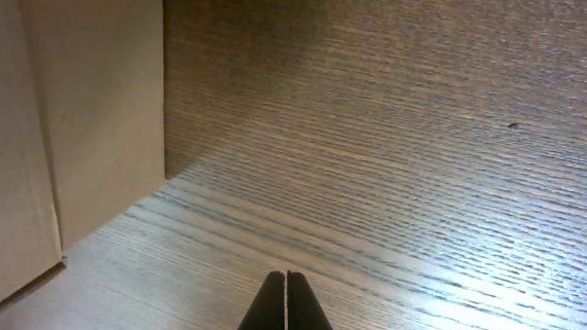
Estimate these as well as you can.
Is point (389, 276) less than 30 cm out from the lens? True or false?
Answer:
true
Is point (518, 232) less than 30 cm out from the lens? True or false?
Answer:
true
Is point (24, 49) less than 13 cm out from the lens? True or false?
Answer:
true
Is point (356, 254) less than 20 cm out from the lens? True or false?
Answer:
true
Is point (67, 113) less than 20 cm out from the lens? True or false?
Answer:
true
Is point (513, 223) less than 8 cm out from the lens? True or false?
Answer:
false
